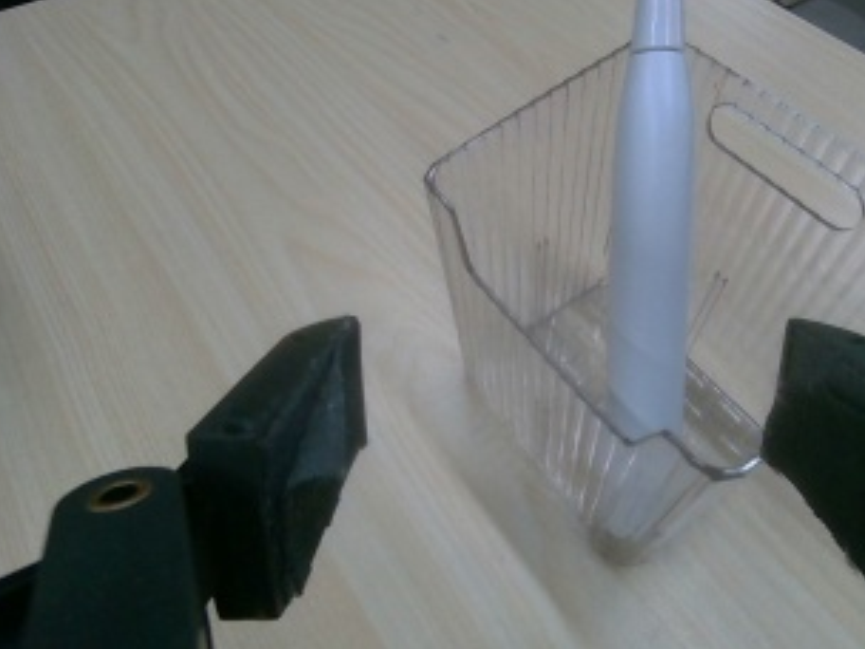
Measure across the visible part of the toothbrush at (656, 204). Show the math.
Real size ≈ 2.1 cm
Edges: (615, 203), (689, 206)
Size in pixels = √((689 − 615)² + (206 − 203)²) = 74 px
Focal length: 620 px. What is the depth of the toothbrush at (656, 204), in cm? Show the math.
Depth = focal length × real size ÷ size in pixels = 620 × 2.1 ÷ 74 = 17.6 cm
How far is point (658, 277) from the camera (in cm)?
18.1
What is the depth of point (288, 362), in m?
0.08
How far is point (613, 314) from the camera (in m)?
0.19
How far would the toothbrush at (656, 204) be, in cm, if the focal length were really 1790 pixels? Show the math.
Depth = focal length × real size ÷ size in pixels = 1790 × 2.1 ÷ 74 = 50.8 cm
